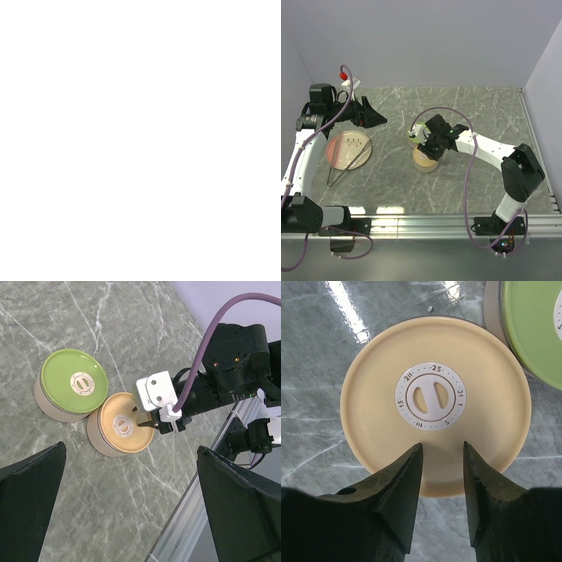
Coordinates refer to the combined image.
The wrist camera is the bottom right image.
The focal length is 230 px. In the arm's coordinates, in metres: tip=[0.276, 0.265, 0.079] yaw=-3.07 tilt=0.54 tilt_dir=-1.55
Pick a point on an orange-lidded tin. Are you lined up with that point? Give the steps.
Orange-lidded tin: pixel (434, 398)
Spot straight below the gripper: (441, 449)
Error right in the image ≈ -0.004 m
Error up in the image ≈ 0.033 m
Image right, in the arm's axes = (cos(yaw), sin(yaw)) = (cos(-3.07), sin(-3.07)) = (-0.997, -0.072)
Image up, in the arm's axes = (-sin(yaw), cos(yaw)) = (0.072, -0.997)
Move = error right * image right + error up * image up = -0.004 * (-0.997, -0.072) + 0.033 * (0.072, -0.997) = (0.006, -0.033) m
New position = tip + move = (0.276, 0.265) + (0.006, -0.033) = (0.282, 0.232) m
Length of the move = sqrt(0.006^2 + (-0.033)^2) = 0.034 m
Lined up (within 0.02 m)? 0.034 >= 0.02, so no
